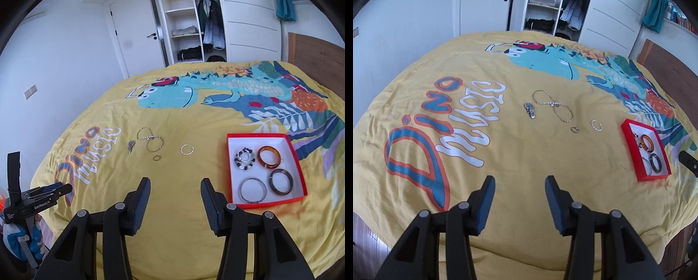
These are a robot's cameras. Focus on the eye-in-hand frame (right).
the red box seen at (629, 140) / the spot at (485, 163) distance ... 41.2 cm
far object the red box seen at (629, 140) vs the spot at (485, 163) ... the red box seen at (629, 140)
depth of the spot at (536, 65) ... 51.9 cm
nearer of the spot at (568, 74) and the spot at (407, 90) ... the spot at (407, 90)
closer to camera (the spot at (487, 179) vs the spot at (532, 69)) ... the spot at (487, 179)
